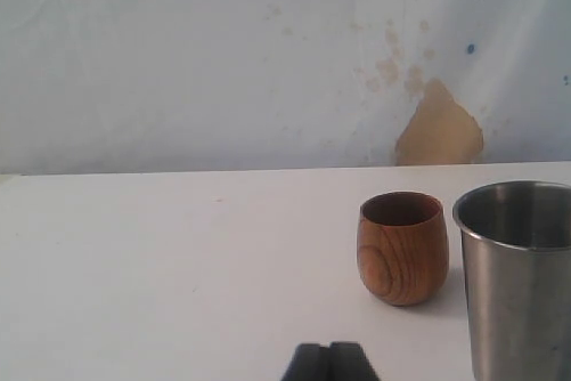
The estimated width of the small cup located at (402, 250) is 67 mm.
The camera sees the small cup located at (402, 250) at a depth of 402 mm.
